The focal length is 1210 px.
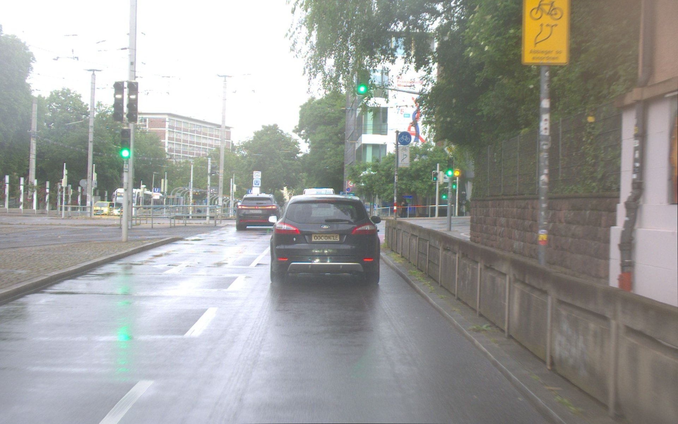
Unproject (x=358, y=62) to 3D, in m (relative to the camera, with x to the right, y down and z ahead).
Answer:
(0.56, -3.74, 31.34)

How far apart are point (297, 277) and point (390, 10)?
1166 cm

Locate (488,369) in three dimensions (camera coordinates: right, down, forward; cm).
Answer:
(134, 141, 1064)

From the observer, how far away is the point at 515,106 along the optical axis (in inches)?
1078

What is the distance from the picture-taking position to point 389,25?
29661 mm

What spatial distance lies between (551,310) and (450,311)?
525 centimetres

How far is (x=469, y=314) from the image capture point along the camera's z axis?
14754 mm

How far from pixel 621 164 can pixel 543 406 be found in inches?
354

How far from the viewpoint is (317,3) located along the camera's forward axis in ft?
103

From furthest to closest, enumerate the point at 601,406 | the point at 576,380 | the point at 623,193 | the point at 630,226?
the point at 623,193
the point at 630,226
the point at 576,380
the point at 601,406

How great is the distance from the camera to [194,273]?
23.4 metres

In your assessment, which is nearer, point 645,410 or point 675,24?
point 645,410

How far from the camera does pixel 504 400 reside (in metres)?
9.03

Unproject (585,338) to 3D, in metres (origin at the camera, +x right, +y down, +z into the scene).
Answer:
(1.79, 0.93, 8.68)

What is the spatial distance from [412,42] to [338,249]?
13.2 meters

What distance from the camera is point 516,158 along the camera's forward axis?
91.6 ft

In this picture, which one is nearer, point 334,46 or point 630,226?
point 630,226

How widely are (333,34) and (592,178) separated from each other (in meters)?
13.8

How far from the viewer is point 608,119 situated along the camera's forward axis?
17974 millimetres

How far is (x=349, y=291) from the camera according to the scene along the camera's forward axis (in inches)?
756

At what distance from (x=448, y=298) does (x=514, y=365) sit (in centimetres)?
663

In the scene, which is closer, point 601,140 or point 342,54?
point 601,140

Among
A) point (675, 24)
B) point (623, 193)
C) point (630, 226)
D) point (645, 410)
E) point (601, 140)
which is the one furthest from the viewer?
point (601, 140)
